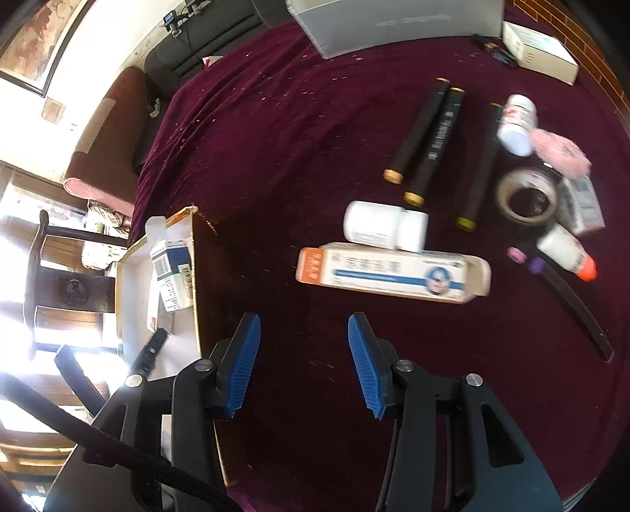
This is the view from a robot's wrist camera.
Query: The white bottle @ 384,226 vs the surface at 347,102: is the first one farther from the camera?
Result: No
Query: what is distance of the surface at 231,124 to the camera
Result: ~31.0 centimetres
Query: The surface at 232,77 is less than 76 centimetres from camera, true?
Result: Yes
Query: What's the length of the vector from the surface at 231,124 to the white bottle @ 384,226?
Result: ~29.0 centimetres
